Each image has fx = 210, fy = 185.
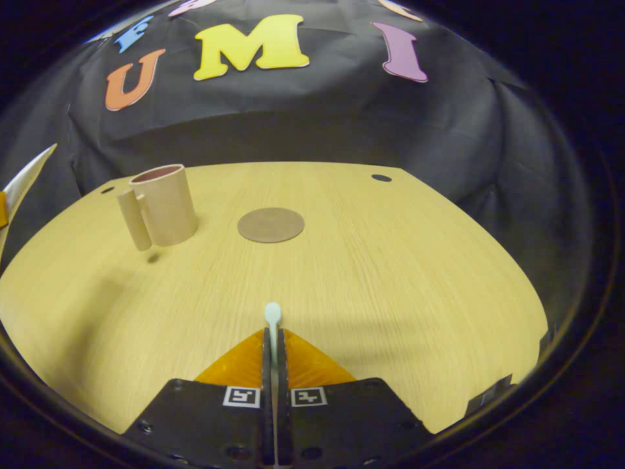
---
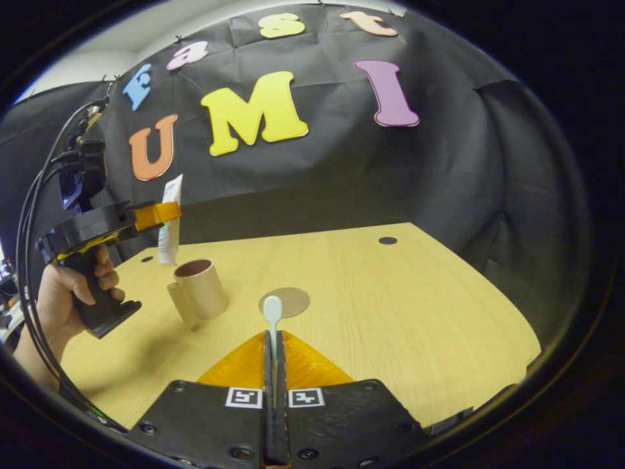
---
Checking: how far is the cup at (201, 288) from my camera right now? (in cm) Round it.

approx. 29 cm

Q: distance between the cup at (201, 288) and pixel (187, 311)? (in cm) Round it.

approx. 5 cm

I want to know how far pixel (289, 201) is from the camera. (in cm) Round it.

approx. 68 cm

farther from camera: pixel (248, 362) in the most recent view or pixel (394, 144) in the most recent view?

pixel (394, 144) in the most recent view

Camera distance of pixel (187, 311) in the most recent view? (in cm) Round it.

approx. 26 cm

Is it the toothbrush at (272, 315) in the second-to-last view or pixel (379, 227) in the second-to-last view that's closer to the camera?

the toothbrush at (272, 315) in the second-to-last view

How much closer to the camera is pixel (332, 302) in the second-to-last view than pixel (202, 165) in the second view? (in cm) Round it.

47 cm

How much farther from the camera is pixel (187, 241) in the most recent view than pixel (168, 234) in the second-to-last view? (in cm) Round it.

53 cm

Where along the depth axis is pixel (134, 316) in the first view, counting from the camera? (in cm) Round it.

approx. 13 cm

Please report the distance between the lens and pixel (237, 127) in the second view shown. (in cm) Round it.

approx. 60 cm

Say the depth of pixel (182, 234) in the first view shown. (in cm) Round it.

approx. 24 cm

